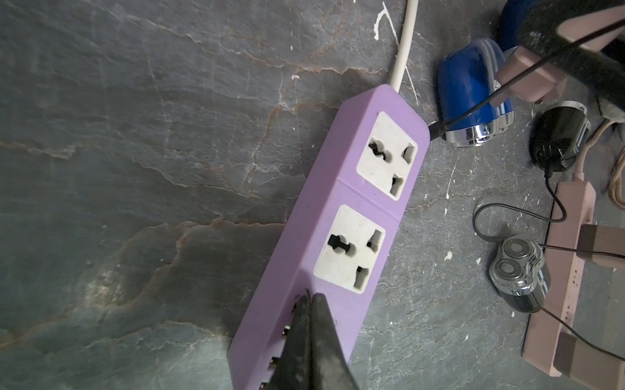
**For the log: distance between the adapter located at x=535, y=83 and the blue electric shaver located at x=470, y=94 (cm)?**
3.9 centimetres

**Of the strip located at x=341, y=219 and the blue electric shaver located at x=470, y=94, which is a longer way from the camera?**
the blue electric shaver

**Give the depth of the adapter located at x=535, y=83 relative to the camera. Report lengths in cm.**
12.3 centimetres

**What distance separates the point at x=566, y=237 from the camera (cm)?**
27.9 centimetres

